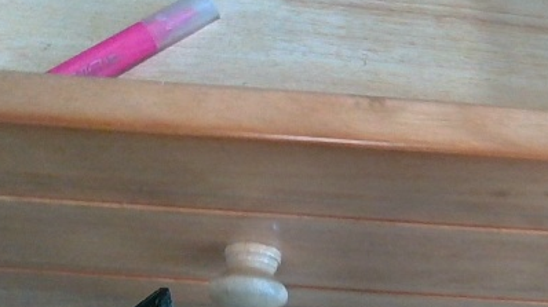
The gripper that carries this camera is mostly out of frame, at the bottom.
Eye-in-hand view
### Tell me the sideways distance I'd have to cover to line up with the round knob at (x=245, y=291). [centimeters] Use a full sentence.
Lining my fingers up with the round knob at (x=245, y=291) takes a sideways move of 4 centimeters left.

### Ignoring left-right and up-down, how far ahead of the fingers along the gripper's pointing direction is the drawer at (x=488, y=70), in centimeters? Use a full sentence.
In the gripper's forward direction, the gap from the tips to the drawer at (x=488, y=70) measures 18 centimeters.

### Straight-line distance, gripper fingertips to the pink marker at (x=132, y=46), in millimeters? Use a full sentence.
Measured from the fingertips, the pink marker at (x=132, y=46) is 196 millimeters away.

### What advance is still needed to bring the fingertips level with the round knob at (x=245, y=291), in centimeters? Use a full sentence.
Along the gripper's pointing direction, the round knob at (x=245, y=291) lies ahead of the fingertips by 5 centimeters.

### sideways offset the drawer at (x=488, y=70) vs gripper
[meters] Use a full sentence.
Lining my fingers up with the drawer at (x=488, y=70) takes a sideways move of 0.06 meters right.

